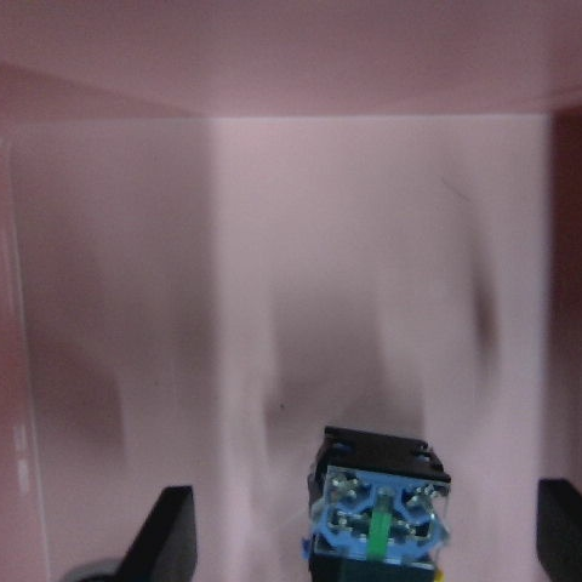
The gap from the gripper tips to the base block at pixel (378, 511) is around 0.5 inches.
